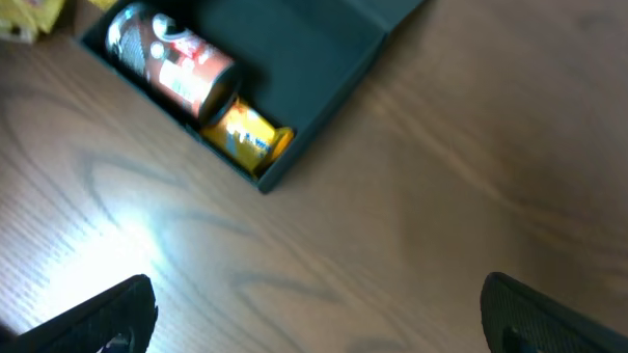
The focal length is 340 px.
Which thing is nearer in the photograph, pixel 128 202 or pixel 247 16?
pixel 128 202

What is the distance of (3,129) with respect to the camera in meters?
0.334

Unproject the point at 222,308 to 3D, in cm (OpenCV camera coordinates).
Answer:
(-9.0, 13.0, 32.9)

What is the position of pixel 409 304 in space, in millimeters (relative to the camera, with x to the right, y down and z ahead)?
(98, 132, 345)

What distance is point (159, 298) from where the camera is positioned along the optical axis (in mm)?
325

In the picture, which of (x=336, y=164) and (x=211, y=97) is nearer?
(x=211, y=97)

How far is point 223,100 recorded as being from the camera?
1.087 ft

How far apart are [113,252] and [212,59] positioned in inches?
8.27

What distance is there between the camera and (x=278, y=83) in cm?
36.2

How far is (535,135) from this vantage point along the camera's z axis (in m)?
0.382

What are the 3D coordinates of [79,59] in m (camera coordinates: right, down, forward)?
(-0.246, -0.123, 0.349)

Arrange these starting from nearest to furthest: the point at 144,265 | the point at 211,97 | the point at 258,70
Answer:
the point at 211,97, the point at 144,265, the point at 258,70

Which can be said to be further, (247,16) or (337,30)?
(247,16)

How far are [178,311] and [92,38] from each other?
258 millimetres

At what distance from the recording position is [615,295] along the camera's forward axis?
0.365m

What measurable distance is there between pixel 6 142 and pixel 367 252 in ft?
1.248

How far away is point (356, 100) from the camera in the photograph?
14.56 inches

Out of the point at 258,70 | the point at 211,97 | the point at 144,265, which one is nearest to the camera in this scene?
the point at 211,97

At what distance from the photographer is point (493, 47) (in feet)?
1.289

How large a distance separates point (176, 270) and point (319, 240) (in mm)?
144

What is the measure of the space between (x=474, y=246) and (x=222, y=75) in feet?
1.008

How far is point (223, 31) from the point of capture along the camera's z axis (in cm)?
36.5

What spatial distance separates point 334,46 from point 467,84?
15.8cm
